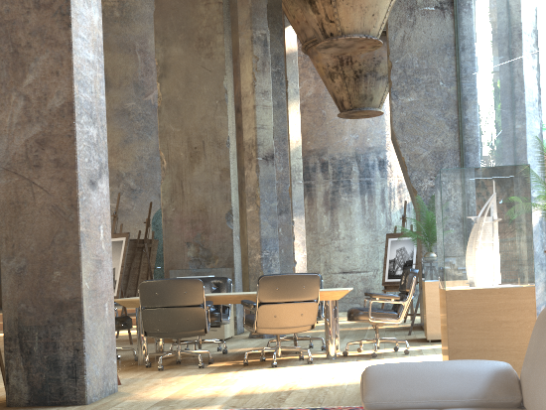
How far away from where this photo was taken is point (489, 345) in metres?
5.83

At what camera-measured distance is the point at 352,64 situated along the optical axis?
49.3 feet

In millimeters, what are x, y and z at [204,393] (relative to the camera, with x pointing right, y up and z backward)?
(-523, -1429, -6524)

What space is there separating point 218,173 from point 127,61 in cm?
827

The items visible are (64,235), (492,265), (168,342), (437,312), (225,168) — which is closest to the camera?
(64,235)

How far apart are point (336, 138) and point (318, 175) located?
35.6 inches

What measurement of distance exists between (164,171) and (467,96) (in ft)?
44.9

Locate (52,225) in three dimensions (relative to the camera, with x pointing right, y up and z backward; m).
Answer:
(-1.59, -0.15, -6.30)

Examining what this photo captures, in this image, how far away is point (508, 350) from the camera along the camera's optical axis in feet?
19.1

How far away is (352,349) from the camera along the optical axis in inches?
382

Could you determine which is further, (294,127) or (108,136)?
(108,136)

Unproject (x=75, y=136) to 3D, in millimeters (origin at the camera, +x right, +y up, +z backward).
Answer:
(-1418, 488, -6333)

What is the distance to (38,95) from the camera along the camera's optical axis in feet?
20.9

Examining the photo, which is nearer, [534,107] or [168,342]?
[168,342]

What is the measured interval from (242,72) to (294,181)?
15.5 ft

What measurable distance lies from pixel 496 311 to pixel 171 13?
906 centimetres

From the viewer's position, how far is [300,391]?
6403 millimetres

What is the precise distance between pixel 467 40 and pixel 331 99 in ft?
24.7

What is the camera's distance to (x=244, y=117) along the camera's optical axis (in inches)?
494

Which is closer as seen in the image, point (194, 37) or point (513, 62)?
point (194, 37)

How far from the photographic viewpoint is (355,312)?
8823 mm

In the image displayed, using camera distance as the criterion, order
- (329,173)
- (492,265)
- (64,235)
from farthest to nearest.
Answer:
1. (492,265)
2. (329,173)
3. (64,235)

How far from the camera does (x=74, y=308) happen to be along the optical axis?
6234 millimetres
